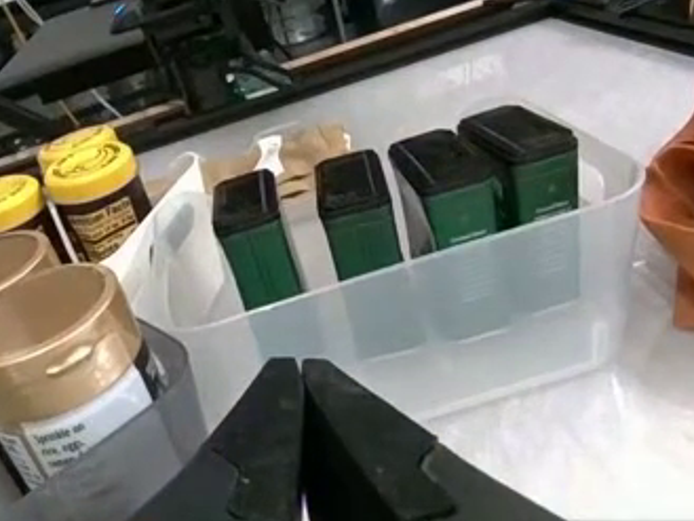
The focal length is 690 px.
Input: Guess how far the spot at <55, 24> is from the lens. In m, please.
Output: ~1.400 meters
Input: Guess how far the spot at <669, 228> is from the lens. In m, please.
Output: ~0.299 meters
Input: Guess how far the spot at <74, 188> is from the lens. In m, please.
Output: ~0.331 meters
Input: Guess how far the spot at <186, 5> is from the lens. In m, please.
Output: ~0.638 meters
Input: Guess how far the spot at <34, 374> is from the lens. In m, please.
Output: ~0.191 meters
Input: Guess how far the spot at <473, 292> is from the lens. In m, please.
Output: ~0.265 meters
